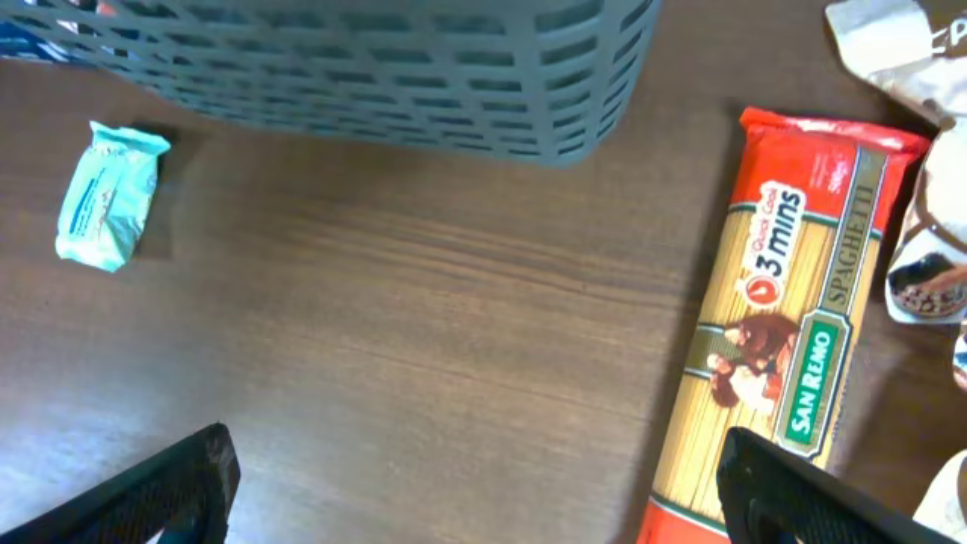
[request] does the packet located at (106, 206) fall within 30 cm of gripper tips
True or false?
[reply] False
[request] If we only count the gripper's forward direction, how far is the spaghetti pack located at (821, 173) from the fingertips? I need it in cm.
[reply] Looks like 21.2 cm.
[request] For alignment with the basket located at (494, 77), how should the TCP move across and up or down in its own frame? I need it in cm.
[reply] Aligning the claw with the basket located at (494, 77) in the gripper frame takes 0.6 cm right and 5.9 cm up.
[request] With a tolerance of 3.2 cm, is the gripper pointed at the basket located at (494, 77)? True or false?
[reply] False
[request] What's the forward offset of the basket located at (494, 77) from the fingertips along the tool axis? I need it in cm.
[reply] Approx. 15.3 cm.
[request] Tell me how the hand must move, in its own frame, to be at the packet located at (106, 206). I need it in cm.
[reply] Using the gripper's own axes, the move from the fingertips to the packet located at (106, 206) is 31.1 cm left, 4.7 cm down and 31.5 cm forward.
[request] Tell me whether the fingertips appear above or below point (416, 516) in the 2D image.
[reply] The fingertips appear above point (416, 516) in the 2D image.
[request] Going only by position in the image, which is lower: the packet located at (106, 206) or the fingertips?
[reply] In the image, the fingertips appear lower than the packet located at (106, 206).
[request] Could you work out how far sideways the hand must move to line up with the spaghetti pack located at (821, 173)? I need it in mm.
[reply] For the spaghetti pack located at (821, 173): 199 mm right.
